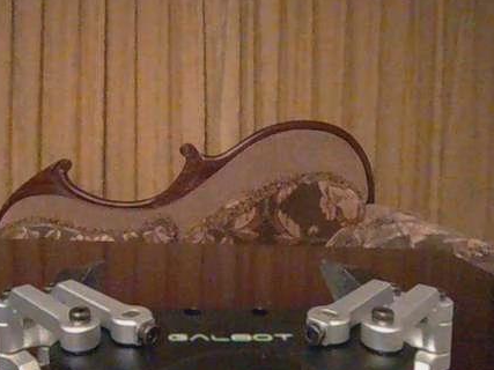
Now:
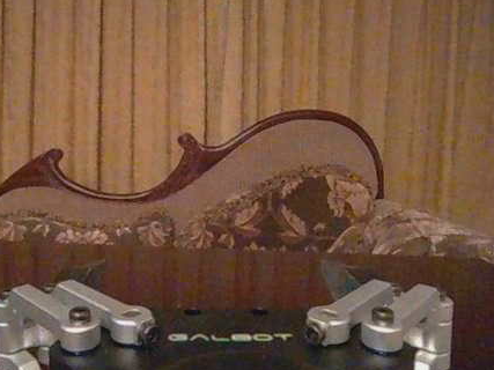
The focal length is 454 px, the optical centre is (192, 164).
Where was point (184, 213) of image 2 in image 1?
[186, 218]
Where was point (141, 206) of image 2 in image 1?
[146, 212]
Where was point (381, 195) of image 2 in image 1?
[371, 200]
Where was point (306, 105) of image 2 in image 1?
[300, 116]
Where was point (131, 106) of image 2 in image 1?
[134, 118]
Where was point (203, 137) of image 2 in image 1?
[203, 146]
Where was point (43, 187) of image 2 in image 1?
[54, 196]
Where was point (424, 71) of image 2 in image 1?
[412, 82]
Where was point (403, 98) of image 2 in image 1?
[392, 108]
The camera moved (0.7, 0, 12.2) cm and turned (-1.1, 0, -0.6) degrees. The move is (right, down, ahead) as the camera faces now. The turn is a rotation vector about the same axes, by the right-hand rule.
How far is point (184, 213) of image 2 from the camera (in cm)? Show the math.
In image 1: (186, 218)
Lens distortion: small
With the camera's turn undone = (186, 218) rotated by (1.1, 0, 0.6) degrees = (185, 209)
Shift in y = 209 - 213 = -4 px, too small to triangulate
Depth ≈ 179.8 cm
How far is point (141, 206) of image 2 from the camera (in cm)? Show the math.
In image 1: (146, 212)
Lens distortion: small
With the camera's turn undone = (146, 212) rotated by (1.1, 0, 0.6) degrees = (146, 203)
Shift in x = 146 - 141 = 5 px, too small to triangulate
Depth ≈ 185.9 cm
